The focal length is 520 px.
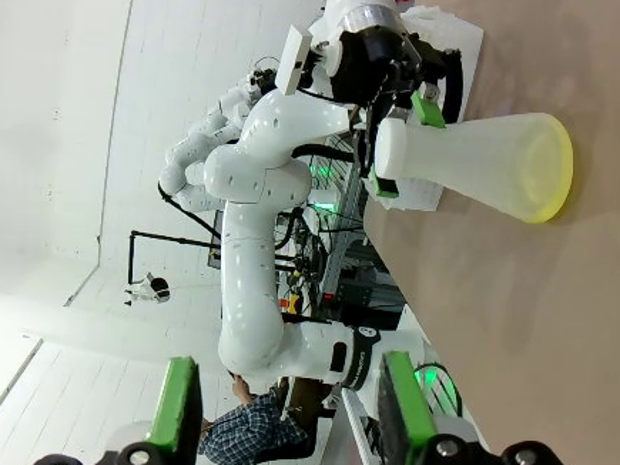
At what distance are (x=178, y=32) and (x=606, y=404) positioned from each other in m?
4.265

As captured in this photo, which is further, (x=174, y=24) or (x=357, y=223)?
(x=174, y=24)

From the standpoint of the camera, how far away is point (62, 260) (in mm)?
4624

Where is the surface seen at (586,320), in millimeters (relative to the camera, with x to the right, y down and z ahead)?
(229, 70, 381)

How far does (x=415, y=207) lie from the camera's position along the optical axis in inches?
28.59

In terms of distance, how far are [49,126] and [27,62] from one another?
617mm

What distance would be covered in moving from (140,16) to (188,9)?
0.411m

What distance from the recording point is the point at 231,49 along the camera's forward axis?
4.100m

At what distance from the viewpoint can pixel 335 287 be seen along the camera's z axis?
2113mm

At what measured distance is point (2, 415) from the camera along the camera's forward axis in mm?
2757

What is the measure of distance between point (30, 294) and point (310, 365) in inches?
153.53

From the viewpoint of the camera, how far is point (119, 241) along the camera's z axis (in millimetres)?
4629

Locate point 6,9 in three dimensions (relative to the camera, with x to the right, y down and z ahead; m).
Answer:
(-2.596, -1.972, 3.657)

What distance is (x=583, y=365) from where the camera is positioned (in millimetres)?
372

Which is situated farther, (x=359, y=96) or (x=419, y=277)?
(x=419, y=277)

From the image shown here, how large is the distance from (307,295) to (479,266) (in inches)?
67.13

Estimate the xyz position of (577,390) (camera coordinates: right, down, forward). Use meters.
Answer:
(0.221, 0.126, 0.371)

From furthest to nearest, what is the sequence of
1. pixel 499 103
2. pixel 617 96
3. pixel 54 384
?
pixel 54 384 > pixel 499 103 > pixel 617 96

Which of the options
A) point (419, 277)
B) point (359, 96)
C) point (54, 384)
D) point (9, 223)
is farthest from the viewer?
point (9, 223)

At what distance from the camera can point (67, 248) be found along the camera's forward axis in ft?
15.068

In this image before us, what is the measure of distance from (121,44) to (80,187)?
4.425ft

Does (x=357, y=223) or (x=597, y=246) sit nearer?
(x=597, y=246)

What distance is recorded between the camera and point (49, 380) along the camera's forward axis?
3.166 metres
